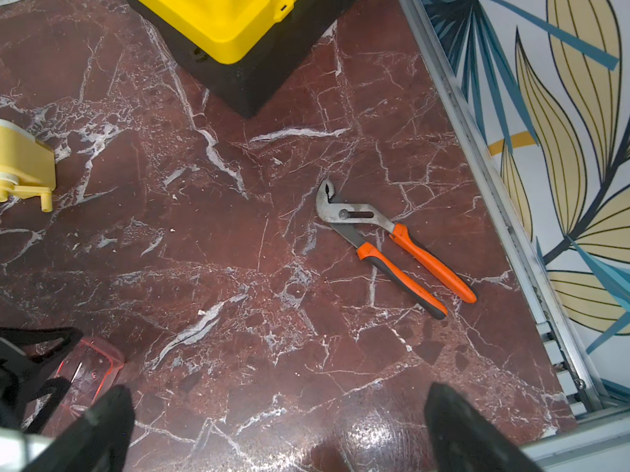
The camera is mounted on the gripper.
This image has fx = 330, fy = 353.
### Is the gap between the fingertips and the pliers smaller than 40 cm?
Yes.

### What's the sideways correction so the jaws line up with the yellow sharpener in centimeters? Tell me briefly.
30.0 cm to the left or so.

### How deep is the yellow sharpener relative to the fingertips, in the gripper's pointing direction in centimeters? Tell me briefly.
28.4 cm.

